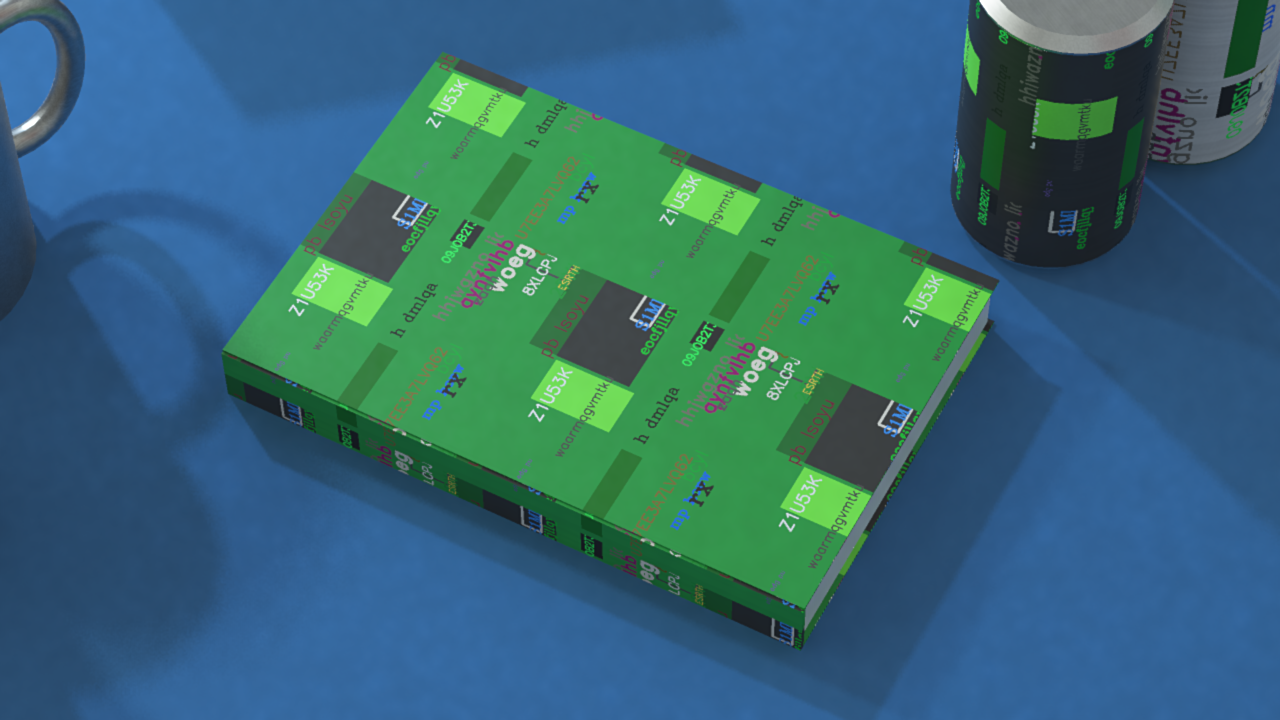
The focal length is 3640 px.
Question: How far away from the viewer does the book at pixel (615, 345) sit? In cm, please. Digits only.
Answer: 121

Question: Length of the straight line joining the point at (1039, 208) and the book at pixel (615, 345)? In cm, please. Digits only.
Answer: 15

Question: From this vantage point, how far off is the point at (632, 290)? In cm, please. Digits only.
Answer: 122

Question: How far does the camera sit from the point at (840, 413)? In cm, please. Digits only.
Answer: 119

Question: depth of the point at (823, 252)
In cm, please. Digits only.
Answer: 123

Question: How far from the camera would you say the point at (1039, 208) is? In cm, please. Digits only.
Answer: 123

Question: does the point at (561, 515) sit further than 200cm away from the lens
Yes or no?
Answer: No.

Question: Please report the distance between the lens and the point at (1049, 325). In cm, please. Digits only.
Answer: 125

